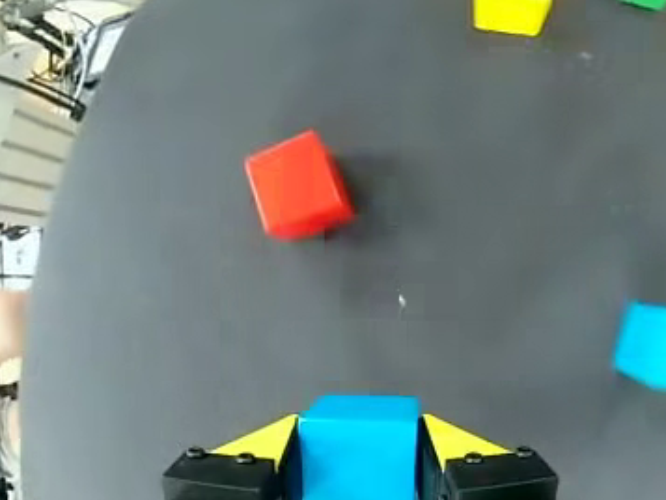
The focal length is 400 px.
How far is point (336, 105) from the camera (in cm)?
16.4
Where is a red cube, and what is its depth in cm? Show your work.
Location: (297, 187)
Edges: (256, 205), (338, 172)
Span in pixels = sqrt((338 - 256)^2 + (205 - 172)^2) = 88 px
Physical span: about 3.1 cm
Distance = focal length * physical span / span in pixels = 400 * 3.1 / 88 = 14.1 cm
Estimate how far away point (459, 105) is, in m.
0.16
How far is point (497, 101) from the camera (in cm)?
15.5
